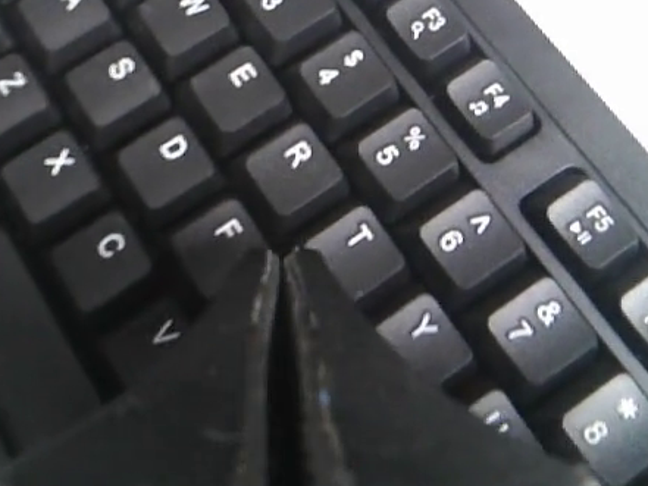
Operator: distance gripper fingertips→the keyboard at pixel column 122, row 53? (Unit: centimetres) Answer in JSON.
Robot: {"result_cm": 6.1}
